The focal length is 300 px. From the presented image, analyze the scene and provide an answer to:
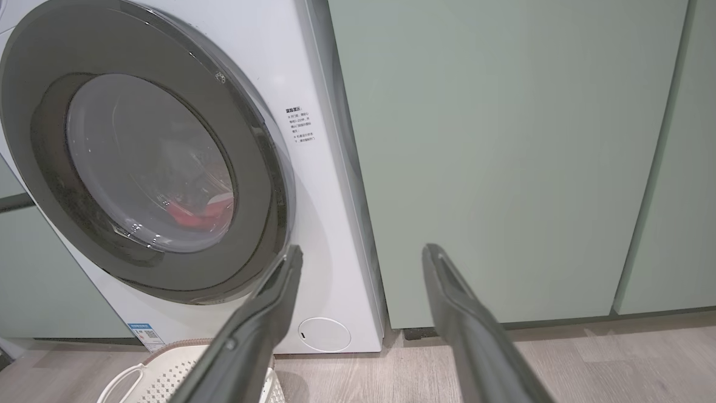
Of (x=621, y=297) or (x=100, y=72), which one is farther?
(x=621, y=297)

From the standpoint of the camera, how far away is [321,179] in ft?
1.543

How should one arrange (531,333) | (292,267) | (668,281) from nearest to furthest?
(292,267)
(668,281)
(531,333)

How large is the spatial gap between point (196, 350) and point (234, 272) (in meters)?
0.234

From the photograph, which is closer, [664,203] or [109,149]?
[664,203]

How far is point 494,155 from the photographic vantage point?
44.1 cm

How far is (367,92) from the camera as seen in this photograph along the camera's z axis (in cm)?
42.5

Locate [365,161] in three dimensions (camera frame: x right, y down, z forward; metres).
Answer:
(0.012, -0.060, 0.466)

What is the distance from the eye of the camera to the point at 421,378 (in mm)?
593

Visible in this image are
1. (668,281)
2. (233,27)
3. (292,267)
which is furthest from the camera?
(668,281)

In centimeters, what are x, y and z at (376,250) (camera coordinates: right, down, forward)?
(3.6, 9.5, 56.7)

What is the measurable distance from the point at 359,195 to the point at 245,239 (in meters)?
0.208

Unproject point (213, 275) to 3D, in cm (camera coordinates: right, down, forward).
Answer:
(-27.1, 13.9, 54.8)

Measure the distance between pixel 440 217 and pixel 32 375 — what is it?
4.282 ft

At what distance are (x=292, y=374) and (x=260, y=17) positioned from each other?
0.690 metres

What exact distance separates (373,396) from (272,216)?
0.428 meters

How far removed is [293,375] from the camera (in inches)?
25.92

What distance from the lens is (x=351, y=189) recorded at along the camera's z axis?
0.489m

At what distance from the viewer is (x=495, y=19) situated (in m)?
0.373

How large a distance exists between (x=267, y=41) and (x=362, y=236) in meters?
0.320

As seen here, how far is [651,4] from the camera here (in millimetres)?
349

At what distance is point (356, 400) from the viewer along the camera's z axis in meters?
0.575
